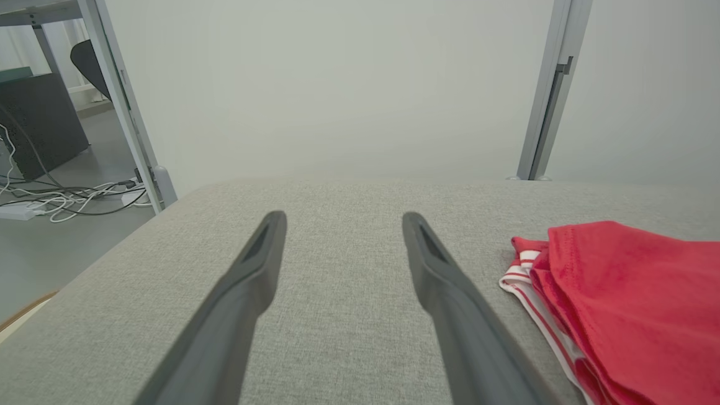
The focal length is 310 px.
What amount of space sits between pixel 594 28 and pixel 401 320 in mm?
696

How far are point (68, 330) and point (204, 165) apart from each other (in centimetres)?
72.6

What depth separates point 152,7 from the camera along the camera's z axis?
0.685 m

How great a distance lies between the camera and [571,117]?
2.207 feet

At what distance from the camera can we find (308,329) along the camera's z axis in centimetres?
22.8

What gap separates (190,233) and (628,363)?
404mm

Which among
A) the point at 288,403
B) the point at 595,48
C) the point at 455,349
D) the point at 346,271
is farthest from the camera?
the point at 595,48

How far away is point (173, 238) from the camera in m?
0.355

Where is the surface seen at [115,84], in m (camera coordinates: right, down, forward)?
(-0.690, -0.333, 0.828)

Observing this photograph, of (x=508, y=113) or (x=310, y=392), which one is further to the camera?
(x=508, y=113)

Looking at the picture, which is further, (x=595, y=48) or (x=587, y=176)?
(x=587, y=176)

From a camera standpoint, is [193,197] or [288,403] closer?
[288,403]

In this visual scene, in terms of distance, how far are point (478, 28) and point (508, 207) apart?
43.2 centimetres

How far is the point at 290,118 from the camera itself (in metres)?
0.773

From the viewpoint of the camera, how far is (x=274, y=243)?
8.8cm

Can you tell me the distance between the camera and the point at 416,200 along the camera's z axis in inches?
15.69

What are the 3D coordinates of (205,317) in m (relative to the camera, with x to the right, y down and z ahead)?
(-0.034, 0.025, 0.066)

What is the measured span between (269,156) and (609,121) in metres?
0.815

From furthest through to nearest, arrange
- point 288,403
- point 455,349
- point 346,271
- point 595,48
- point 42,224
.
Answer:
point 42,224 → point 595,48 → point 346,271 → point 288,403 → point 455,349

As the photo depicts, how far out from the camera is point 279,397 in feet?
0.616

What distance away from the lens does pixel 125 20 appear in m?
0.709

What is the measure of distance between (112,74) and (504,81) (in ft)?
3.346

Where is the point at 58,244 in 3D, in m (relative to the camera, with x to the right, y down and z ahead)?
(-1.096, 0.153, 1.056)
